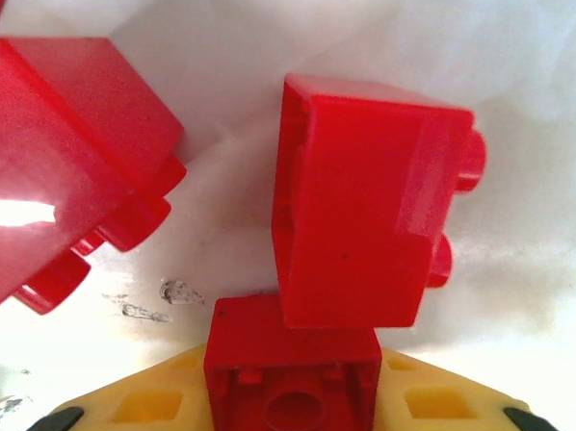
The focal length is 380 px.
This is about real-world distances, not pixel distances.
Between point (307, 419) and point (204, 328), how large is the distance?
1.30 inches

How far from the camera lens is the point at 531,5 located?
67 millimetres

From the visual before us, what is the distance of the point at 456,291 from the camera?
0.304ft

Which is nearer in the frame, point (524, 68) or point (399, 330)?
point (524, 68)

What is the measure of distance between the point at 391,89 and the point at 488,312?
2.72 inches

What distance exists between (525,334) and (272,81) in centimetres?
9.5

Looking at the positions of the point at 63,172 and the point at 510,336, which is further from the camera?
the point at 510,336

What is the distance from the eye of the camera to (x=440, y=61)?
0.228 feet

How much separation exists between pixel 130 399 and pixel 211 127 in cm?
5.1

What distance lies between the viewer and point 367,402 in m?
0.069

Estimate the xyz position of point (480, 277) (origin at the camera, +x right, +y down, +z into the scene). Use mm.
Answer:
(47, 15, 92)

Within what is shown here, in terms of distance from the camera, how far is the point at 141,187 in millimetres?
44

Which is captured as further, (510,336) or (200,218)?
(510,336)

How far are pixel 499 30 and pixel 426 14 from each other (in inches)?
0.57

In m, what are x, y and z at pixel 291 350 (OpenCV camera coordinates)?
(0.001, 0.025, 0.070)

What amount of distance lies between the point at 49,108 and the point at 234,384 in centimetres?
5.8

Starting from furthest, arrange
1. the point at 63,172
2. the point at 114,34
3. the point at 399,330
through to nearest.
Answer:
the point at 399,330 → the point at 114,34 → the point at 63,172

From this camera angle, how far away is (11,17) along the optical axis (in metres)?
0.060

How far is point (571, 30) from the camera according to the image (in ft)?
0.228

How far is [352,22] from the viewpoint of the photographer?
0.065 m

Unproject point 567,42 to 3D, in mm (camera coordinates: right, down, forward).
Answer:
(52, -32, 70)

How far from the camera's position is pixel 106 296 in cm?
8.3

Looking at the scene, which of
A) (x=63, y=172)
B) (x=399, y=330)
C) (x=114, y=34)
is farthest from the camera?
(x=399, y=330)
